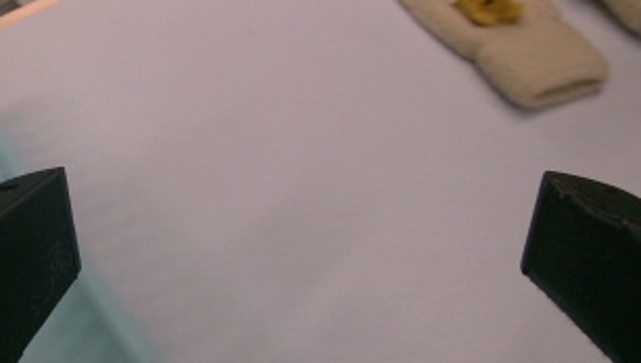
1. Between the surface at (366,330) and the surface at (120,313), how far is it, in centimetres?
About 11.7 cm.
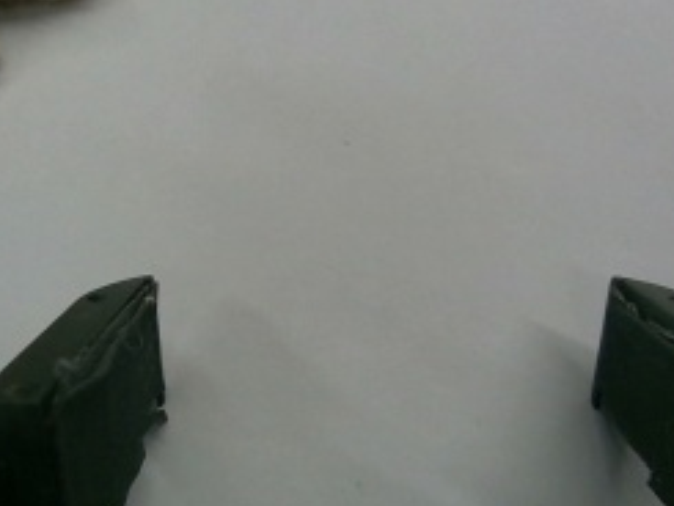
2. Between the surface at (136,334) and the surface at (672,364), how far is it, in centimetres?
About 6.7 cm.
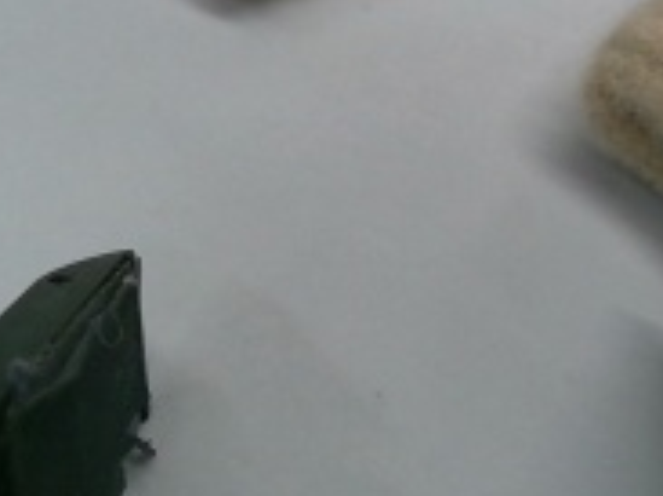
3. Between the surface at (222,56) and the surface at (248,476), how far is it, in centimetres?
About 7.2 cm.
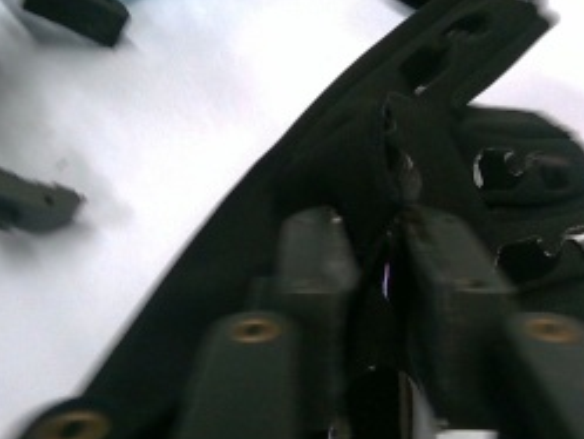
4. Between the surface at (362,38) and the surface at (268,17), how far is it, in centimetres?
About 4.5 cm.
